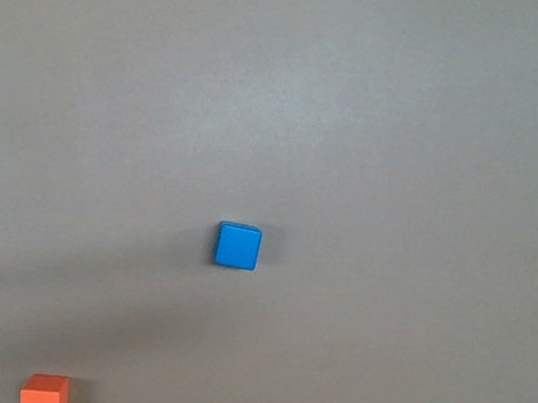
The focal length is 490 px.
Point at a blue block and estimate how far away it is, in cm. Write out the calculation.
Position in the image: (240, 241)
Endpoints: (234, 268), (242, 224)
Size in pixels = sqrt((242 - 234)**2 + (268 - 224)**2) = 45 px
Real size ~ 5.4 cm
Depth = focal length * real size / size in pixels = 490 * 5.4 / 45 = 58.8 cm
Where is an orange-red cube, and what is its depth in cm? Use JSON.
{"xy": [44, 396], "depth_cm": 62.1}
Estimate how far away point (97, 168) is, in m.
0.621
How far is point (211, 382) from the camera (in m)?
0.675
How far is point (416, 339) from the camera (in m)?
0.670
